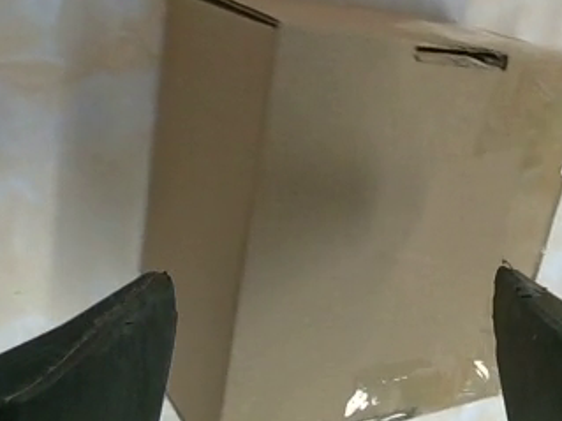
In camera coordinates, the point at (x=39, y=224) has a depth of 7.6 inches.
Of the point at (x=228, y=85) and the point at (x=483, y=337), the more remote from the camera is the point at (x=483, y=337).
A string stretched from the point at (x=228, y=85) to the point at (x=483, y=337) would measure 4.3 inches.
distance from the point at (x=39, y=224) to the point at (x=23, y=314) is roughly 1.1 inches
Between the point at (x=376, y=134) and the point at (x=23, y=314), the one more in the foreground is the point at (x=376, y=134).
